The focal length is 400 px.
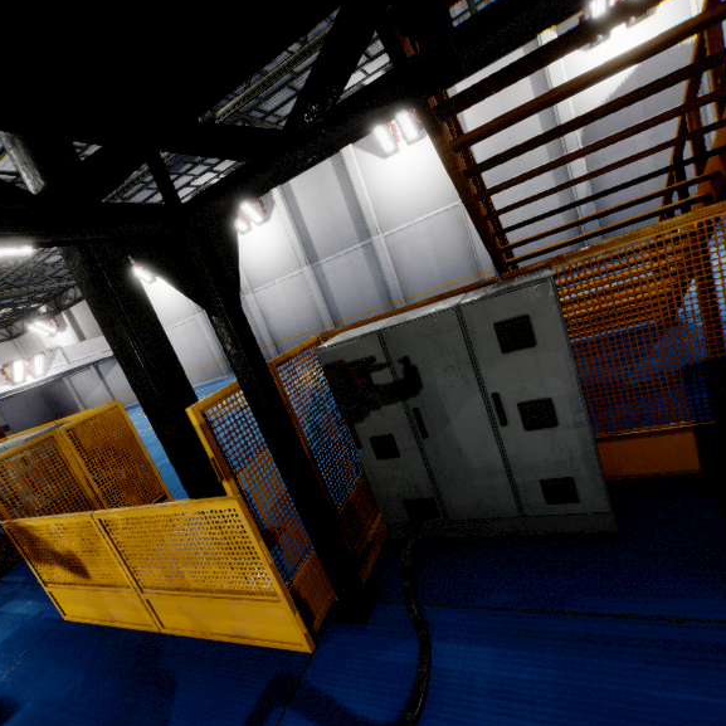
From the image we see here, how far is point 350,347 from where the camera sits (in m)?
3.65

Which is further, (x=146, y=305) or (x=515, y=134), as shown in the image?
(x=515, y=134)

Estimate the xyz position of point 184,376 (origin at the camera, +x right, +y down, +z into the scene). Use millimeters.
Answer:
(-2066, 161, 4614)

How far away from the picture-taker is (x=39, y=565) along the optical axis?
4.79m

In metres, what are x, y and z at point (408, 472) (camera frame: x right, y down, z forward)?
(0.44, 1.06, 3.86)

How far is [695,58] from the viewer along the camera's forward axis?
384cm

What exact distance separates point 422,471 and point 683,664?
6.92ft

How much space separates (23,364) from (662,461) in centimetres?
2742

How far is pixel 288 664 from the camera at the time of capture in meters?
3.19

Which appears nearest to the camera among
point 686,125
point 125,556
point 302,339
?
point 125,556

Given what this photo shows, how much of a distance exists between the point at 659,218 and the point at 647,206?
1074 centimetres

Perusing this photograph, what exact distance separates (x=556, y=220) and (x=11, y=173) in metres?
18.2

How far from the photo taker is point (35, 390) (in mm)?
32534

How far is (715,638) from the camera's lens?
2.35 m

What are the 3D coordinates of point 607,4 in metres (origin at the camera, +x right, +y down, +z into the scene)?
(7.45, -10.94, 12.84)

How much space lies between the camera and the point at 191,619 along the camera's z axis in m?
3.83

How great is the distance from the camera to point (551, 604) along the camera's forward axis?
291 cm

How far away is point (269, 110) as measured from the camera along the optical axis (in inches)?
571

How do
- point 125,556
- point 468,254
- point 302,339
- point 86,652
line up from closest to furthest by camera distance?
point 125,556, point 86,652, point 468,254, point 302,339

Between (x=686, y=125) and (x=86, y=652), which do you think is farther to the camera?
(x=686, y=125)

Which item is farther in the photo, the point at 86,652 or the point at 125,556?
the point at 86,652

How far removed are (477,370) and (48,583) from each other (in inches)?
230

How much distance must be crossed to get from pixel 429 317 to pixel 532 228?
15040 millimetres
